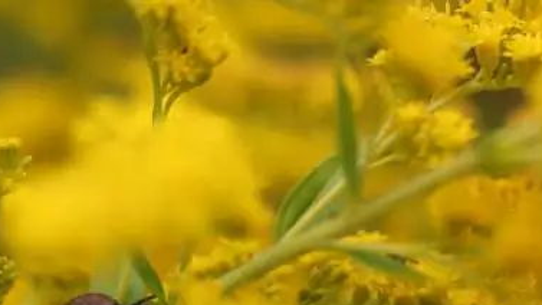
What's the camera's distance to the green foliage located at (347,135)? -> 384 mm
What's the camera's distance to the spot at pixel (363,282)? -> 409 mm
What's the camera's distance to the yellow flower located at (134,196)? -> 339 mm
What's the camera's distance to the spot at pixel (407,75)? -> 398 mm
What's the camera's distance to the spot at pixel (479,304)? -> 409 mm
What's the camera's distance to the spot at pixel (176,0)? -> 406 mm
